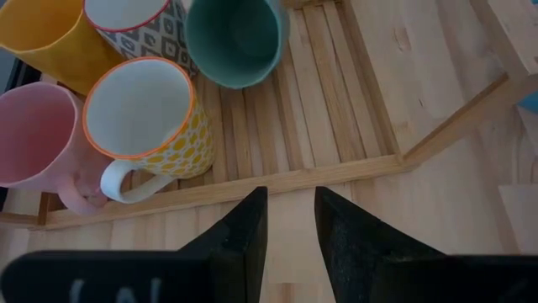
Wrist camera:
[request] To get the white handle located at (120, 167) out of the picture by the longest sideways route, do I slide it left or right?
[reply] right
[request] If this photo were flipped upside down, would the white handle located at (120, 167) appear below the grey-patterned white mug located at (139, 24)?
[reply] no
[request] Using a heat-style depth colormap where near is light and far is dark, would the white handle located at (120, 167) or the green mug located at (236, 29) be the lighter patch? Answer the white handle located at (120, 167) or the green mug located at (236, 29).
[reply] the white handle
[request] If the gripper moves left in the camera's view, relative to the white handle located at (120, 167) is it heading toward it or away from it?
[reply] toward it
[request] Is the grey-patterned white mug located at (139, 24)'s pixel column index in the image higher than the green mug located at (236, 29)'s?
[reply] no
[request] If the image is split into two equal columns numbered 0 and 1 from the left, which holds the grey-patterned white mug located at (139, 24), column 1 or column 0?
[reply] column 0
